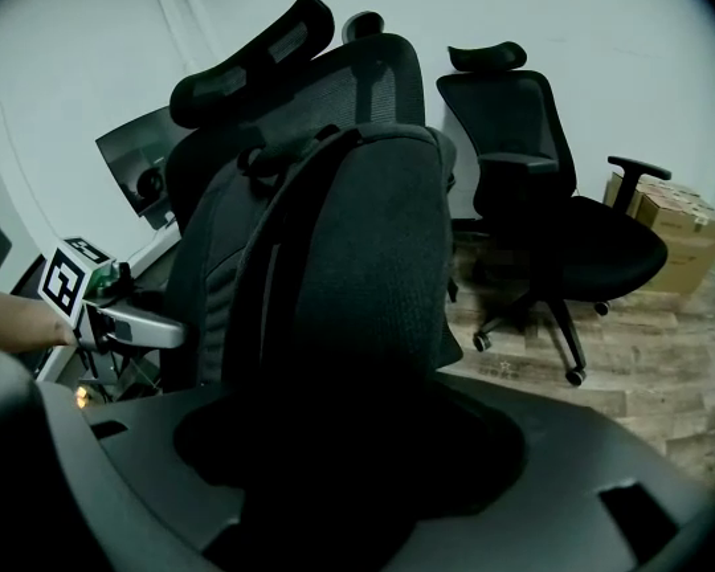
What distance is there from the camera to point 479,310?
0.953 m

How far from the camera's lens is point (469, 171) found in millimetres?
806

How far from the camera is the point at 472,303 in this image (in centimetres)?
99.1

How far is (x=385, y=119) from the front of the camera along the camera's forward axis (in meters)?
0.208

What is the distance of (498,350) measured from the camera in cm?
79.9

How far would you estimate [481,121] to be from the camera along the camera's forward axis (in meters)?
0.617

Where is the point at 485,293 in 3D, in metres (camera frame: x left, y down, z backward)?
(-0.683, 0.047, -0.995)

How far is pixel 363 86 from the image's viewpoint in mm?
201

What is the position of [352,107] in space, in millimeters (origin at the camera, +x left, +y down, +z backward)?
(1, -240, -213)

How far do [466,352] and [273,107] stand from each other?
1053 millimetres

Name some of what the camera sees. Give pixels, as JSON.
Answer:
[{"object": "headrest", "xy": [363, 24]}]

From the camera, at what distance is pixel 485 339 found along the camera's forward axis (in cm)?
81.9

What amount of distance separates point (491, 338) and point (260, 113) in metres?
1.125
